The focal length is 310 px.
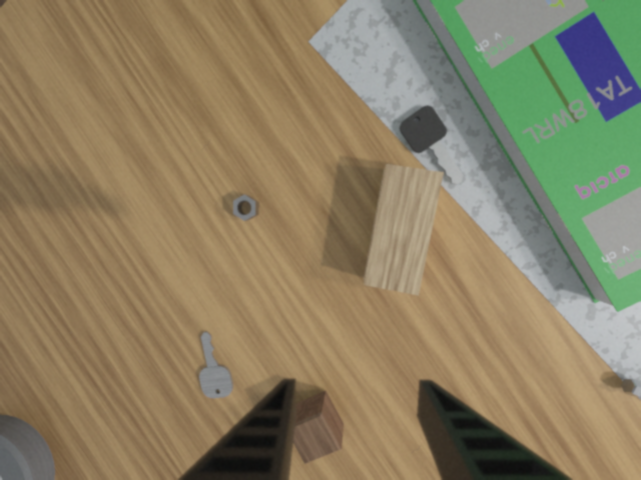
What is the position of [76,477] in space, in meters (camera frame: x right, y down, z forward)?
(-0.210, 0.204, 0.266)

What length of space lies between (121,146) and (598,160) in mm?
316

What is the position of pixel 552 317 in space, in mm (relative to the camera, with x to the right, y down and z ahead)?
(154, 51, 206)

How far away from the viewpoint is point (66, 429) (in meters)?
0.264

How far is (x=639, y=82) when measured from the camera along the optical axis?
0.562 ft

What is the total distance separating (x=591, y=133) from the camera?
0.177 m

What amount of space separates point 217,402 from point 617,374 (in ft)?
0.920

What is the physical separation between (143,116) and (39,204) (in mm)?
115

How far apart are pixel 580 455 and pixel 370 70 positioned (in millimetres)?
297

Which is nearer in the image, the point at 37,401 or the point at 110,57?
the point at 110,57

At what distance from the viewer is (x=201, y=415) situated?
24.6cm

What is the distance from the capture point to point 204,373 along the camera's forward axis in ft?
0.784

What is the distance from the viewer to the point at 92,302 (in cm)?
25.0

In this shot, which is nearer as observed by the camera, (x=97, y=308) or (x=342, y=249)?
(x=342, y=249)

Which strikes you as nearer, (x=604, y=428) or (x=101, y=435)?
(x=604, y=428)

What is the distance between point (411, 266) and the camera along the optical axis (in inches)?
7.60

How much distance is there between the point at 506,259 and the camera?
20.6 cm

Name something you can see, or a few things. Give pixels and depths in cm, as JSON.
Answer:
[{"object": "block", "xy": [402, 228], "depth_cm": 19.2}, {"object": "nut", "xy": [238, 209], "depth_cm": 22.1}, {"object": "key", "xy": [430, 139], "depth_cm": 20.2}, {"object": "cube", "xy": [317, 428], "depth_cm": 20.4}, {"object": "book", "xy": [562, 118], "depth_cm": 17.8}]
